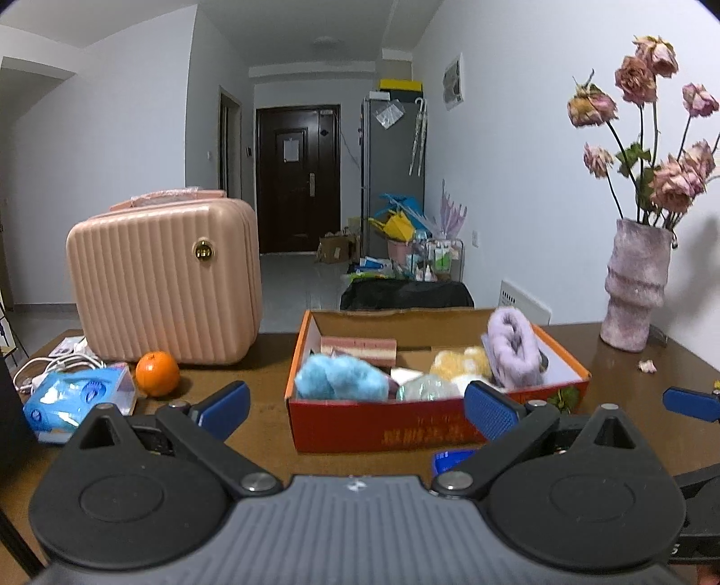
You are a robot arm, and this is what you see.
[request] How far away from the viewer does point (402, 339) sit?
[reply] 0.520 m from the camera.
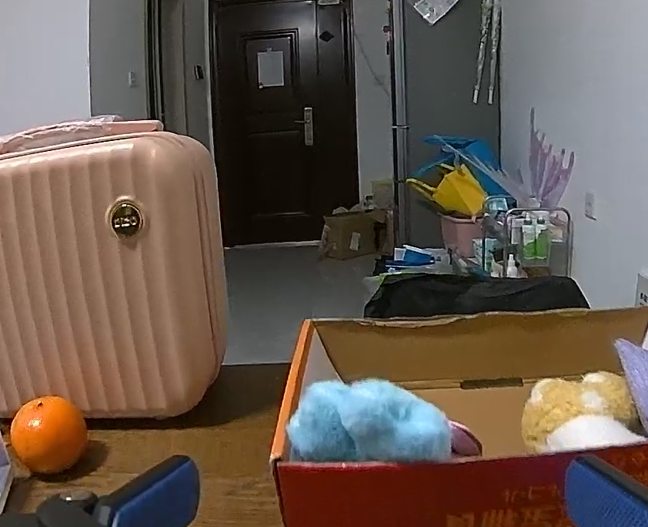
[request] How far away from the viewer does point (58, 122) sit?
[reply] 2.486 m from the camera.
